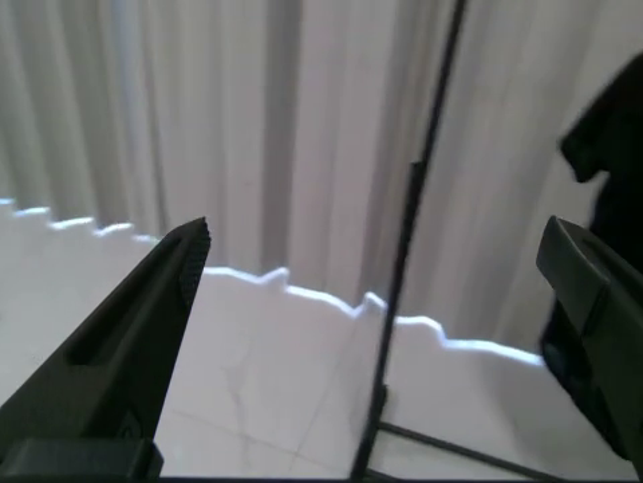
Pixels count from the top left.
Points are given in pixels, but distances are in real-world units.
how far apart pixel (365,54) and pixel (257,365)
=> ~886 millimetres
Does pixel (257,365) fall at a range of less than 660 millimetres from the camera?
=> no
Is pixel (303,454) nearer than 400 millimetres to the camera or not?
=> no
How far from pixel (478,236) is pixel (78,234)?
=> I'd say 1418 millimetres.
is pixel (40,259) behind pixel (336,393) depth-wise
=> yes
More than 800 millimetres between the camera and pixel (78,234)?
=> yes
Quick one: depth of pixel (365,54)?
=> Estimated at 1057 millimetres.
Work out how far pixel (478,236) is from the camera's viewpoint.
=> It's about 1191 millimetres away.
